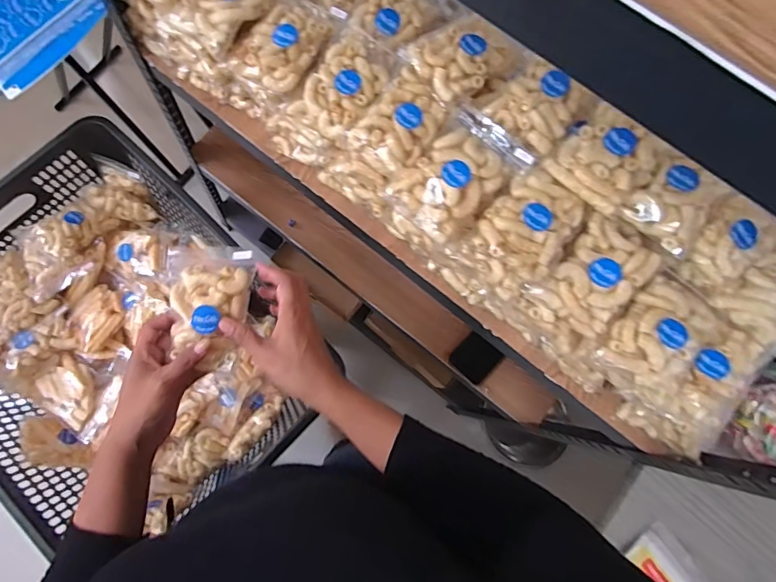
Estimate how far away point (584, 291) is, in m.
0.481
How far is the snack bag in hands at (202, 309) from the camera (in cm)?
51.7
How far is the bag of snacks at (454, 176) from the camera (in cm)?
51.6
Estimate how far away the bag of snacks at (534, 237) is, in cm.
50.1
